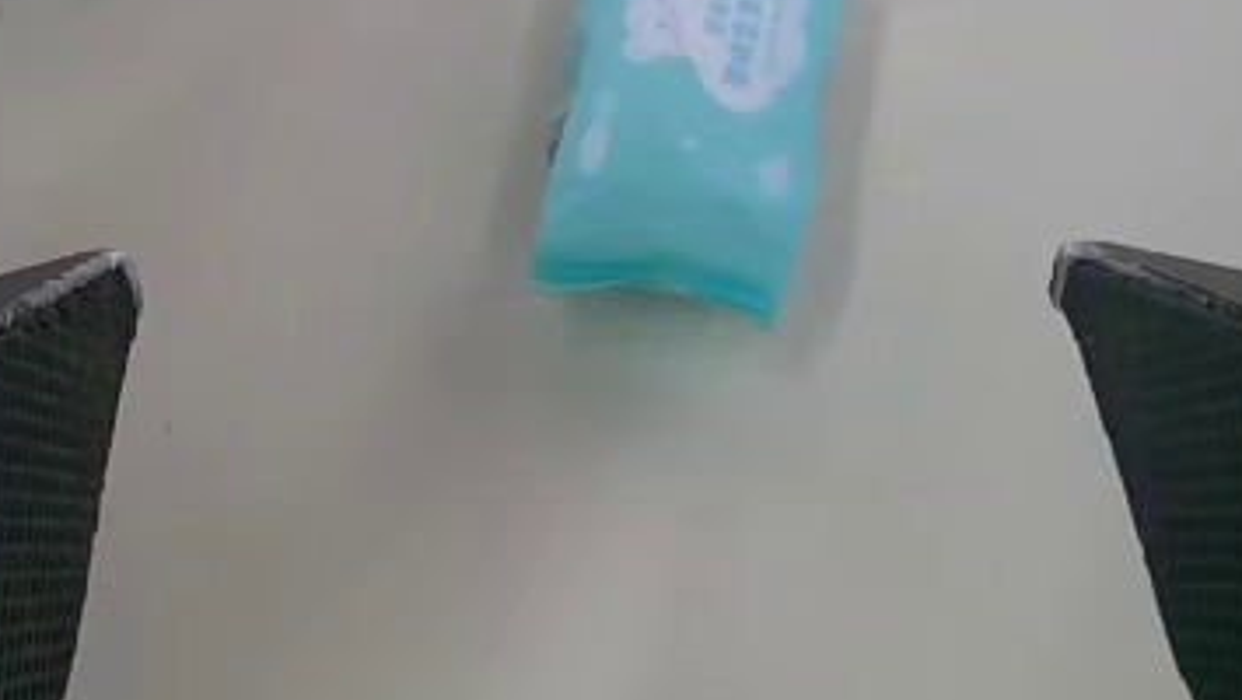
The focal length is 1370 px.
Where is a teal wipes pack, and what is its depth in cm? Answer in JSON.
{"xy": [680, 190], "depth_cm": 22.2}
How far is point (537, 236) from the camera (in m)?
0.22
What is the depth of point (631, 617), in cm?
19.5
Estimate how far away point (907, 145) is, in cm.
25.2
